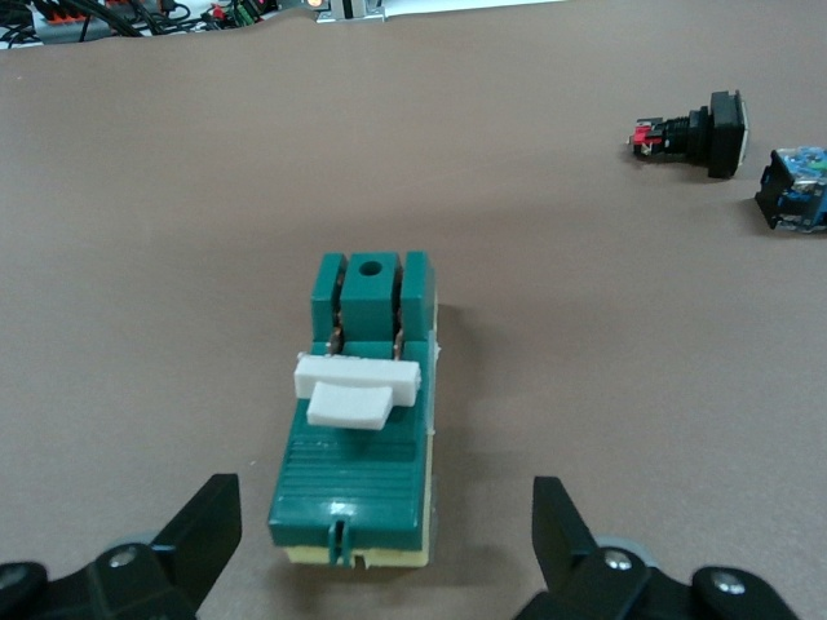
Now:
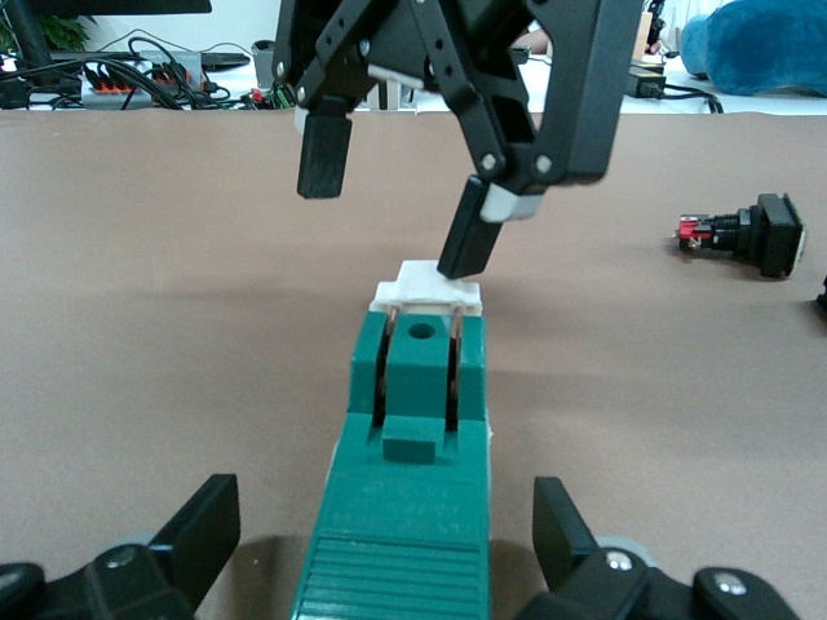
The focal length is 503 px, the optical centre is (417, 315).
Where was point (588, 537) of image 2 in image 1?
on the gripper
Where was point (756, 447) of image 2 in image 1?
[670, 340]
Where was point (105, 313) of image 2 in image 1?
[104, 266]
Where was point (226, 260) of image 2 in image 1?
[206, 204]
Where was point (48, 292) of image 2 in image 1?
[49, 251]
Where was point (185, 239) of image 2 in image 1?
[165, 186]
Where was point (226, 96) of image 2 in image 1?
[186, 14]
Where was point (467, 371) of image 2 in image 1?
[408, 301]
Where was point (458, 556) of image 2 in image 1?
[400, 446]
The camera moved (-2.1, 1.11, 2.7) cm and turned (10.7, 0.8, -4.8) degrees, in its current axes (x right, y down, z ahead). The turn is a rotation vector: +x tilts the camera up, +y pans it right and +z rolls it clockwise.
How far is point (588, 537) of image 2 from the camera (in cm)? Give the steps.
Same point in image 1: it moves with the camera, so can't triangulate
Estimated depth ≈ 11.6 cm
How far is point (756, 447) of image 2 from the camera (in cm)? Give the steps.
Same point in image 1: (670, 340)
Lens distortion: small
Corrected for the turn = (670, 340) rotated by (-10.7, -0.8, 4.8) degrees = (662, 457)
Disparity in x = 662 - 756 = -94 px
Pixels from centre = 662 - 417 = 245 px
Depth = (focal length * move right - pixels from centre * move ahead) / disparity = (503 * (-2.1) - 245 * 2.7) / (-94) = (-1056.3 - 661.5) / (-94) = -1717.8 / (-94) = 18.3 cm
